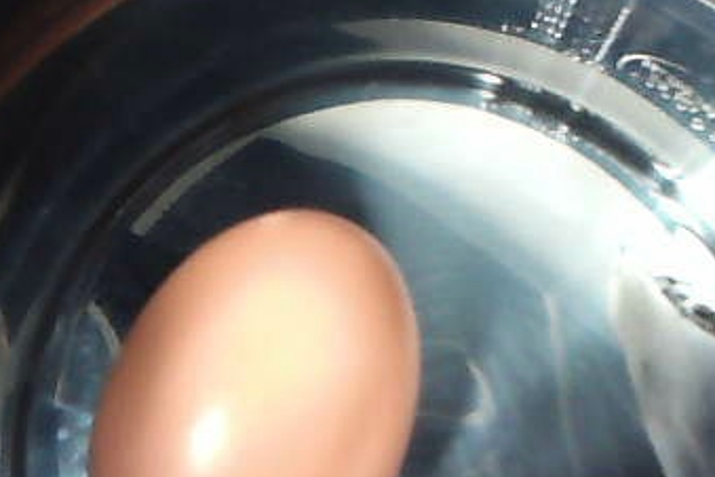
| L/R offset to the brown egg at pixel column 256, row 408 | Left by 0.5 cm. |
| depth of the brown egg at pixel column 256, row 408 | 11.7 cm. |
